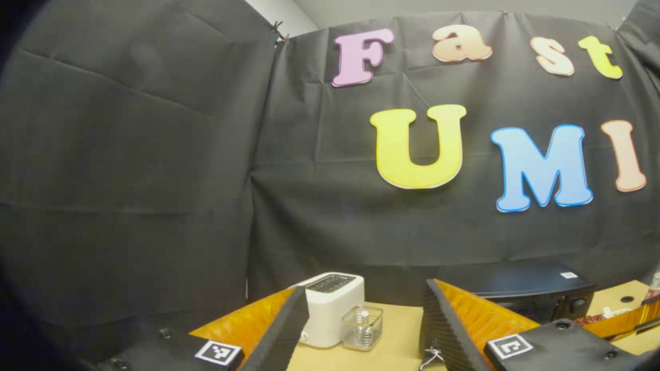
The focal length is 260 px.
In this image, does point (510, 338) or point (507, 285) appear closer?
point (510, 338)

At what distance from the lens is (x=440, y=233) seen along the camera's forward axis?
76.6 centimetres

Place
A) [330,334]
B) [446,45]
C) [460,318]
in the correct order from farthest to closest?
[446,45], [330,334], [460,318]

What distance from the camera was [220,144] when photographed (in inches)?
35.32

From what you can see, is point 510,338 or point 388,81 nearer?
point 510,338

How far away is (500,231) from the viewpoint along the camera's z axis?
67.9cm

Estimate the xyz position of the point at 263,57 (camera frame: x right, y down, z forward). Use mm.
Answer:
(-374, -763, 1167)

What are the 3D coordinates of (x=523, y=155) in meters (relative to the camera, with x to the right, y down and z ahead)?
(0.650, -0.107, 0.671)

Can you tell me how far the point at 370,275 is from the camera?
0.84 metres

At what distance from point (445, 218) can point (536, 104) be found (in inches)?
23.87

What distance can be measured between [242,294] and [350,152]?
0.77 meters

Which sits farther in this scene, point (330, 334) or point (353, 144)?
point (353, 144)

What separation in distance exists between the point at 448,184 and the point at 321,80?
781 mm

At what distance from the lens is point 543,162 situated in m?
0.63

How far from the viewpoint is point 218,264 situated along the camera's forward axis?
822 mm

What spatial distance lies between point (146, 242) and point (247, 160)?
21.52 inches

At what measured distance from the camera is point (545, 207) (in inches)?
24.16

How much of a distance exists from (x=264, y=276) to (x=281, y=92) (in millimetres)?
934

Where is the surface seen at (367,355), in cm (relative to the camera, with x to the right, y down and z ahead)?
(7.4, 46.5, 47.5)

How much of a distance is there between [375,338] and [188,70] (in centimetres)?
116.8

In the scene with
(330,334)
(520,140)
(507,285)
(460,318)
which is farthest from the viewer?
(520,140)

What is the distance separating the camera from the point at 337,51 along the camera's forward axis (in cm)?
112.6

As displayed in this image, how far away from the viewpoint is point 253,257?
0.98 m
